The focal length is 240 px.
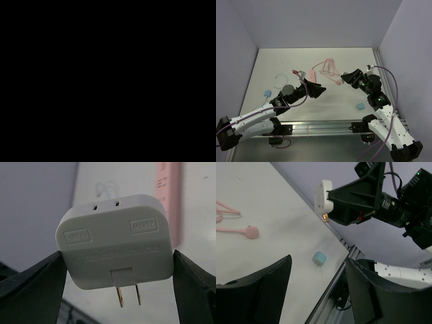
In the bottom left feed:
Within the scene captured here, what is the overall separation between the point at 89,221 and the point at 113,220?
0.01 m

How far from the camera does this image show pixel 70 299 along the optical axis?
82.8 centimetres

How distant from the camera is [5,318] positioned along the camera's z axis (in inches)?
3.10

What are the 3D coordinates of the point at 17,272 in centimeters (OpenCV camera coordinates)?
(-11.7, 3.8, 31.9)

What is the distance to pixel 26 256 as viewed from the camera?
845mm

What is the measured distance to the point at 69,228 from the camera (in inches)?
5.00

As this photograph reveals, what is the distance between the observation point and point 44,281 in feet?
0.36

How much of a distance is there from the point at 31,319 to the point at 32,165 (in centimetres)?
83.8

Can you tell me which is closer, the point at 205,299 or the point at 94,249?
the point at 205,299

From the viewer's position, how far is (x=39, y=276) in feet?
0.35

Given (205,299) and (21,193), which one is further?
(21,193)

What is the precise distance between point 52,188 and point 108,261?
803 mm

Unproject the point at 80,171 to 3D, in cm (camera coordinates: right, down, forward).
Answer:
(-10.6, -27.6, 90.1)

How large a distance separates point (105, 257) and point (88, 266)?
0.040 ft

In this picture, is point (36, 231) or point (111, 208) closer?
point (111, 208)

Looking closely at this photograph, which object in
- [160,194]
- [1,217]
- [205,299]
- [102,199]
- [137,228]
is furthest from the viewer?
[1,217]

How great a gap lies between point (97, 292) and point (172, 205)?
356 millimetres

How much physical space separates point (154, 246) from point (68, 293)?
76.4 cm

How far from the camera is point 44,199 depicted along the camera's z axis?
0.87 metres

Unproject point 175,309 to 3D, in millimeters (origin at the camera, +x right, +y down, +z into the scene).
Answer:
(123, 121, 425)

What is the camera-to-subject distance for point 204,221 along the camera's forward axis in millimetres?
389

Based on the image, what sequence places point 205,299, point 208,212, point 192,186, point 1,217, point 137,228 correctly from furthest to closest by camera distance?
1. point 1,217
2. point 192,186
3. point 208,212
4. point 137,228
5. point 205,299

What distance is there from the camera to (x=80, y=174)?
896mm
